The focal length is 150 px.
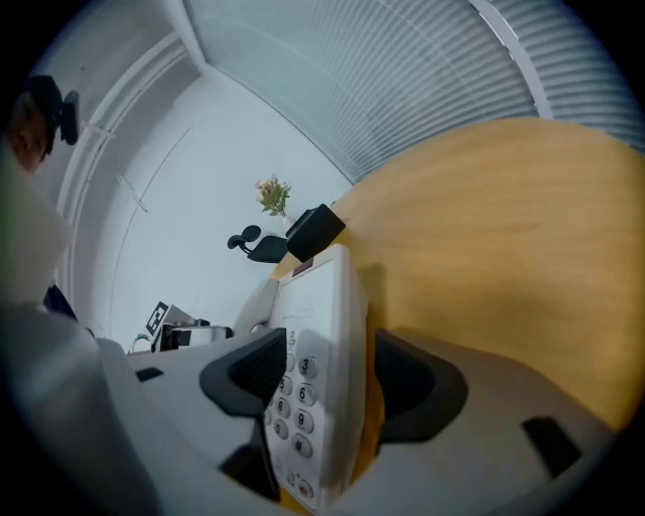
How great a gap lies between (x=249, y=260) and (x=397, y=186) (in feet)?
4.213

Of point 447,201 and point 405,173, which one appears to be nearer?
point 447,201

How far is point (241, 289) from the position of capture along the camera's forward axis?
1.318 m

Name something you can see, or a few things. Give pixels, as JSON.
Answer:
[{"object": "white wall", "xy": [191, 151]}]

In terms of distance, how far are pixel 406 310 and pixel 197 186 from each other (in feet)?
5.204

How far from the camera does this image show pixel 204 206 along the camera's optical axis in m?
1.062

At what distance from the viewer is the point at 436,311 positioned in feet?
0.324

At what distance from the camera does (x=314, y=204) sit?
127.1cm

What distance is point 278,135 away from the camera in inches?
40.94

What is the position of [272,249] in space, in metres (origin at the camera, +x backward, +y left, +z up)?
(-0.996, 0.351, 0.045)

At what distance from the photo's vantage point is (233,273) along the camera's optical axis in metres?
1.264

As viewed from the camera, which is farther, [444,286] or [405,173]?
[405,173]

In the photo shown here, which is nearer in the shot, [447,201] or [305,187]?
[447,201]

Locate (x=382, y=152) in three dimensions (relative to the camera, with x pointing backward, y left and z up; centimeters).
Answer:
(-62.2, -27.6, 49.5)

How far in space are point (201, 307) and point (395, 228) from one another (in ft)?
5.989

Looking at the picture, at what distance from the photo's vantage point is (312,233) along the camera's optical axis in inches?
13.73

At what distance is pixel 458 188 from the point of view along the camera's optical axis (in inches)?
6.17

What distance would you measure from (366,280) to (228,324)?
1.746 m
